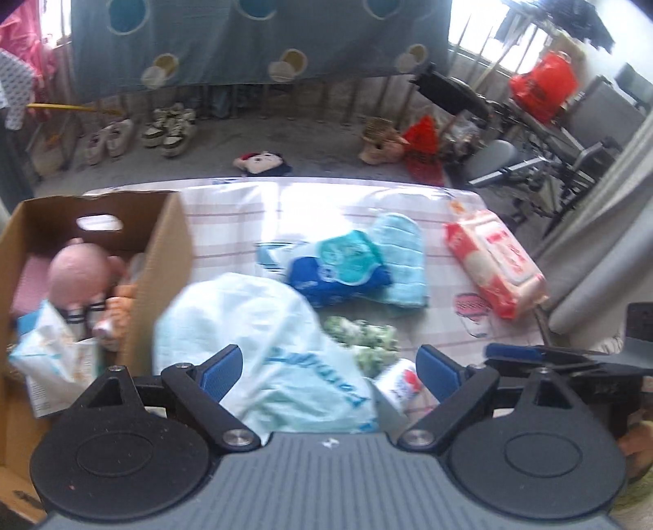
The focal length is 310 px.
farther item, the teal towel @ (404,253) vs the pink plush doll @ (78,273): the teal towel
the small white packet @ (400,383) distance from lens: 28.2 centimeters
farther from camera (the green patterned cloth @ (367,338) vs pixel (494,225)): pixel (494,225)
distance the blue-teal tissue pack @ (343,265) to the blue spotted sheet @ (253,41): 121.0 centimeters
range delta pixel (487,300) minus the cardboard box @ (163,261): 14.9 centimeters
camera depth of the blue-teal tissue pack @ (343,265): 36.0 centimeters
